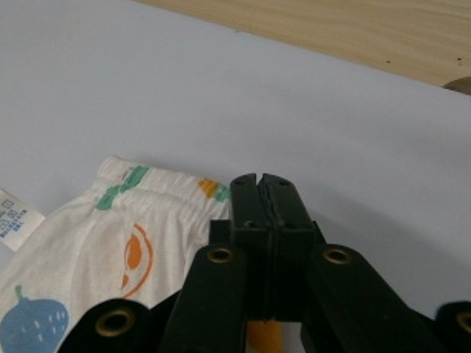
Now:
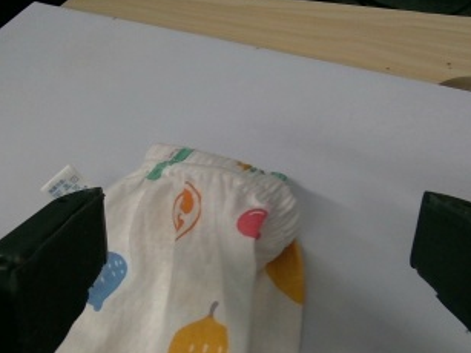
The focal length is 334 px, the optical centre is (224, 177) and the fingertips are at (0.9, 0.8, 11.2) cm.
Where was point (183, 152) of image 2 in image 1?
[137, 172]
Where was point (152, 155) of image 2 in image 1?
[104, 173]
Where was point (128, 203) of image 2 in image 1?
[74, 237]
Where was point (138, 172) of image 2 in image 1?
[87, 197]
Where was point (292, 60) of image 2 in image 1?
[276, 49]
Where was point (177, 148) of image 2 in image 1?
[131, 165]
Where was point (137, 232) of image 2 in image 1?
[79, 279]
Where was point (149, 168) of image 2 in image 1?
[99, 192]
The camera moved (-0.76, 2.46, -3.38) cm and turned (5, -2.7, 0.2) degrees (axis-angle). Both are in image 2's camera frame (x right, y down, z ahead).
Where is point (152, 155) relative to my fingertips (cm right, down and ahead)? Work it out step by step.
Same point in image 1: (104, 173)
Lens distortion: small
Without the rotation = (104, 173) rotated by (-5, 2.7, -0.2) degrees = (121, 202)
Disparity in y = 202 − 155 = 47 px
Pixels from centre = 202 − 177 = 25 px
Depth = (focal length × move down − pixels from centre × move ahead) ÷ disparity = (334 × 2.46 − 25 × (-3.38)) ÷ 47 = (821.64 − (-84.5)) ÷ 47 = 906.14 ÷ 47 = 19.3 cm
Right of the camera = (x − centre x) × depth ÷ focal length = (152 − 224) × 19.3 ÷ 334 = -4.2 cm
Down from the camera = (y − centre y) × depth ÷ focal length = (155 − 177) × 19.3 ÷ 334 = -1.3 cm
From the fingertips = (right, down, depth) − fingertips = (-4.2, -1.3, 19.3) − (0.9, 0.8, 11.2) = (-5.1, -2.1, 8.1) cm
Is that point where the fingertips would close? no
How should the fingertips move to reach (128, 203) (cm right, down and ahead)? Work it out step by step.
Same point in image 1: (74, 237)
Lens distortion: small
Without the rotation = (74, 237) rotated by (-5, 2.7, -0.2) degrees = (90, 267)
Disparity in y = 267 − 203 = 64 px
Pixels from centre = 267 − 177 = 90 px
Depth = (focal length × move down − pixels from centre × move ahead) ÷ disparity = (334 × 2.46 − 90 × (-3.38)) ÷ 64 = (821.64 − (-304.2)) ÷ 64 = 1125.84 ÷ 64 = 17.6 cm
Right of the camera = (x − centre x) × depth ÷ focal length = (128 − 224) × 17.6 ÷ 334 = -5.1 cm
Down from the camera = (y − centre y) × depth ÷ focal length = (203 − 177) × 17.6 ÷ 334 = 1.4 cm
From the fingertips = (right, down, depth) − fingertips = (-5.1, 1.4, 17.6) − (0.9, 0.8, 11.2) = (-6.0, 0.6, 6.4) cm
Is that point where the fingertips would close? no
